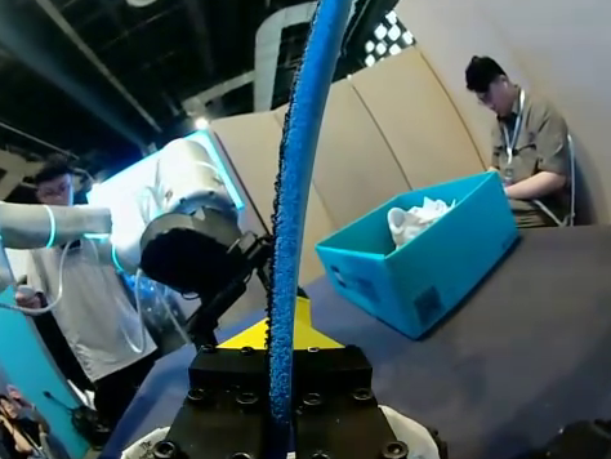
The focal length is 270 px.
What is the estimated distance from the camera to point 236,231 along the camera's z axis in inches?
11.22

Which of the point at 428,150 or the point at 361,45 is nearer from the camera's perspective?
the point at 428,150

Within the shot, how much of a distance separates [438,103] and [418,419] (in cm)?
267.4

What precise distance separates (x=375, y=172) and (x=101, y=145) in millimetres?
5810

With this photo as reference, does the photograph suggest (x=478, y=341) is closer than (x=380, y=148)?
Yes

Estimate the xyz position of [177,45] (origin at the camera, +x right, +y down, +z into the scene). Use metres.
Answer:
(-2.274, -3.369, 3.724)

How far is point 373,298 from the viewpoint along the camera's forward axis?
17.56 inches

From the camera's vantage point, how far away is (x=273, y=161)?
84.42 inches

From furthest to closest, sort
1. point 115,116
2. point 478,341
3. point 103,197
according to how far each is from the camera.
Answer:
1. point 115,116
2. point 103,197
3. point 478,341

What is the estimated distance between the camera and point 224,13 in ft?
11.548

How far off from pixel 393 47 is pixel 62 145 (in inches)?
279.48

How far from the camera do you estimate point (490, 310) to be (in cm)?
31.0

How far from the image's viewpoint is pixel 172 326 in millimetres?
1927

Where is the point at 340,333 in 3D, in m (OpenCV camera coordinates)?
(0.071, 0.199, 0.495)

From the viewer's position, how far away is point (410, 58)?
84.36 inches

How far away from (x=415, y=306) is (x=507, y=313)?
0.452ft

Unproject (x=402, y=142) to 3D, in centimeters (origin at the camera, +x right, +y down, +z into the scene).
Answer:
(92.1, -79.9, 233.7)

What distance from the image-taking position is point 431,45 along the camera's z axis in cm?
134.6

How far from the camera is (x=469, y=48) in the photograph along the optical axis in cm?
109.5

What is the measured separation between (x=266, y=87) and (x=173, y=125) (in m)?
2.278

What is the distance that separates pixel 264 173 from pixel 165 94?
174.04 inches

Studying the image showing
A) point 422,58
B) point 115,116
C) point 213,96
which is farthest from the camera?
point 213,96
